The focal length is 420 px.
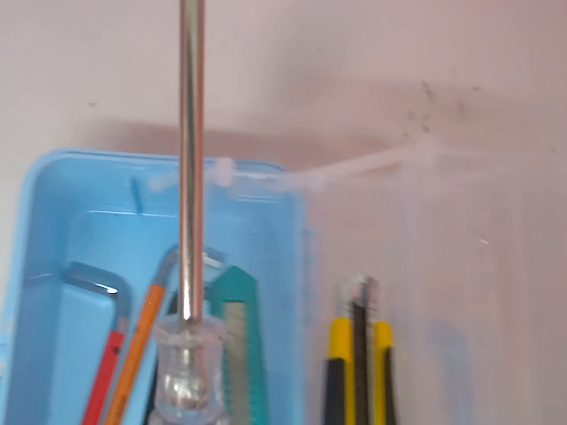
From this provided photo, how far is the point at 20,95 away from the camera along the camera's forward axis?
0.29 metres

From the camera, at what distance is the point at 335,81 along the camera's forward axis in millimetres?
359

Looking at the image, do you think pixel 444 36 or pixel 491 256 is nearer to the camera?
pixel 491 256

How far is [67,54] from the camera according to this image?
0.31 m

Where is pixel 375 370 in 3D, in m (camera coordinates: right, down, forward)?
(0.041, 0.072, 0.207)

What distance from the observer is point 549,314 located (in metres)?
0.34

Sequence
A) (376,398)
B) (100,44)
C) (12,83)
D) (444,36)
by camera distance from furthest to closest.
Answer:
(444,36)
(100,44)
(12,83)
(376,398)

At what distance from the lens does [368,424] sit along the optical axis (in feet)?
0.65

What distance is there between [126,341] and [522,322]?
0.906 feet

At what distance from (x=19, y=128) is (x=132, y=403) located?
0.21 metres

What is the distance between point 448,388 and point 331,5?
29.1 cm

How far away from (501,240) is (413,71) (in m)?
0.14

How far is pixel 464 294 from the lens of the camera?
328 millimetres

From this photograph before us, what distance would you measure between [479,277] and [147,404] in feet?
0.82

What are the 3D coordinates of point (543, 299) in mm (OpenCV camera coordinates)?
(177, 62, 342)

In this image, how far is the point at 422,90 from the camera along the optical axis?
1.228 ft

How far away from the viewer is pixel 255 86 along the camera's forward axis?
0.34m

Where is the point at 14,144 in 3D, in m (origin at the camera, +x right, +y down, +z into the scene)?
(-0.200, -0.049, 0.278)

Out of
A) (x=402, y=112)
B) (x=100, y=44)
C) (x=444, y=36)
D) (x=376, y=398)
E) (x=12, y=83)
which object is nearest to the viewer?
(x=376, y=398)

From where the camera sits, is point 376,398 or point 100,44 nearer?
point 376,398

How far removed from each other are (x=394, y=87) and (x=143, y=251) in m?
0.23

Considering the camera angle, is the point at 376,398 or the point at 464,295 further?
the point at 464,295

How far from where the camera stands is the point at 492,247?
13.60 inches
